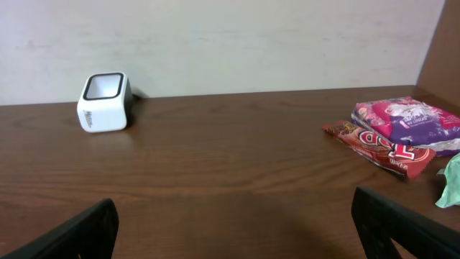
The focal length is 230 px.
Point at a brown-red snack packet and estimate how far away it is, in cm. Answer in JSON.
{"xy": [401, 158], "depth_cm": 31.3}
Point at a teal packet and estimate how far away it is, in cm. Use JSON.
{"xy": [453, 193], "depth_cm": 28.3}
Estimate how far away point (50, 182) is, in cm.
35.2
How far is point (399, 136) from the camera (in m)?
0.345
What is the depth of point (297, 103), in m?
0.561
